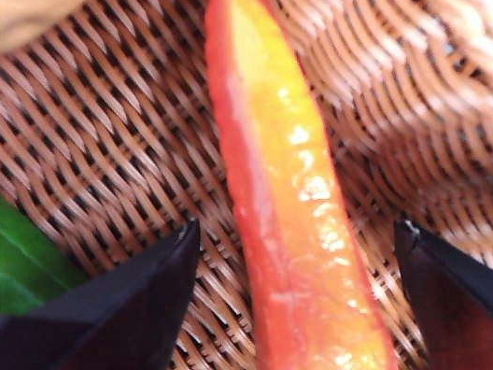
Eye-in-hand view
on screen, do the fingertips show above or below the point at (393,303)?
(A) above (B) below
(A)
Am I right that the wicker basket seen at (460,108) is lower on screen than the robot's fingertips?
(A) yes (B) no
(B)
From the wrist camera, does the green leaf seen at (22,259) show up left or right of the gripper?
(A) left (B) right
(A)
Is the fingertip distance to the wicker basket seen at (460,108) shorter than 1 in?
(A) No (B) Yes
(A)
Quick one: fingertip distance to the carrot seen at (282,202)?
1 in
